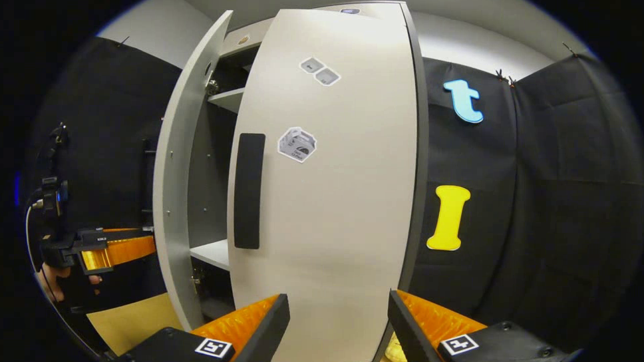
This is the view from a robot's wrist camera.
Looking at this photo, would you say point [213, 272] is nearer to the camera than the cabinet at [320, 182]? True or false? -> False.
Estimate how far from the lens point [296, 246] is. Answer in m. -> Maybe 0.30 m.
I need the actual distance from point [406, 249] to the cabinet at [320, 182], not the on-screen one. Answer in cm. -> approx 17 cm
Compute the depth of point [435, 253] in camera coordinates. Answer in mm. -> The depth is 757 mm.
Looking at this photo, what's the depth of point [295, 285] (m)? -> Close to 0.30 m.
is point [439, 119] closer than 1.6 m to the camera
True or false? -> True.
